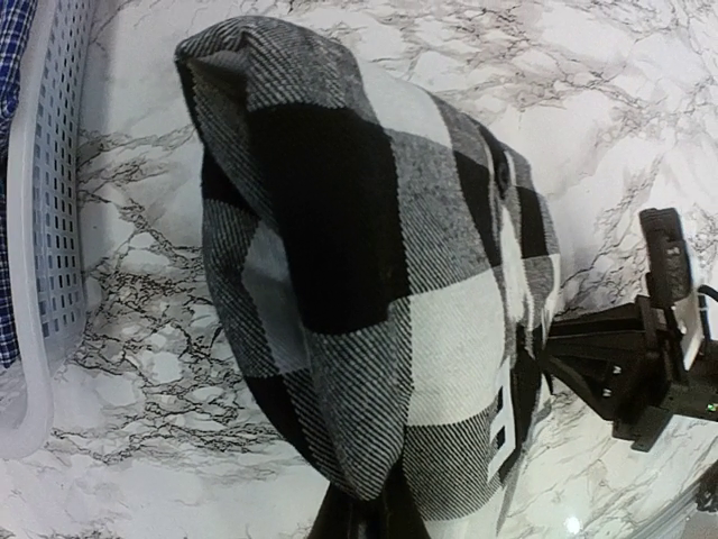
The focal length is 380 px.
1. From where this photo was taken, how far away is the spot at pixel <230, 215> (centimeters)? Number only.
7.1
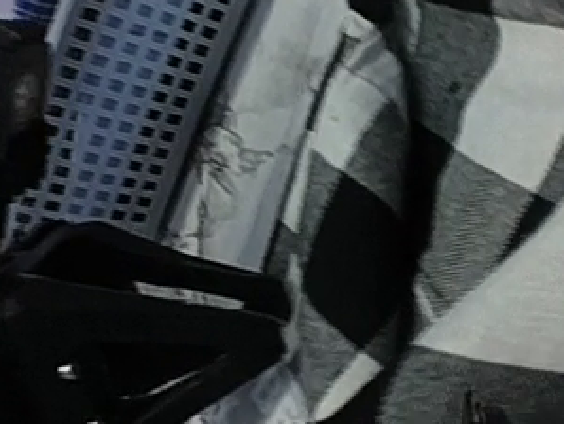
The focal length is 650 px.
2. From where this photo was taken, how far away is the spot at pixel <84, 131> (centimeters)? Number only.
33.4
